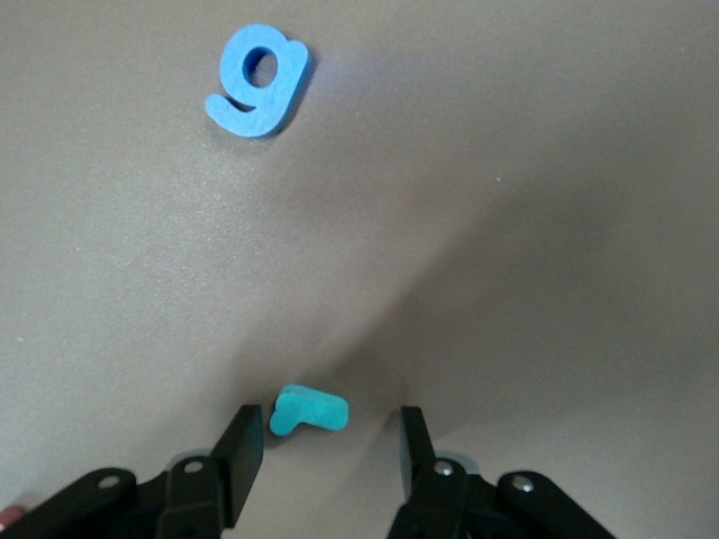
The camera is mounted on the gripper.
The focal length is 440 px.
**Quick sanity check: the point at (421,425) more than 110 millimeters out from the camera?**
yes

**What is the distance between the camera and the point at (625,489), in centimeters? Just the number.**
16.7

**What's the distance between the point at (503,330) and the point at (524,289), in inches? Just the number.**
0.6

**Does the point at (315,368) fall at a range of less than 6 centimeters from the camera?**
no

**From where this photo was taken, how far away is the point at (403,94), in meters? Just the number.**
0.140

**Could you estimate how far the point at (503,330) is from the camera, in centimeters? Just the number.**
15.5

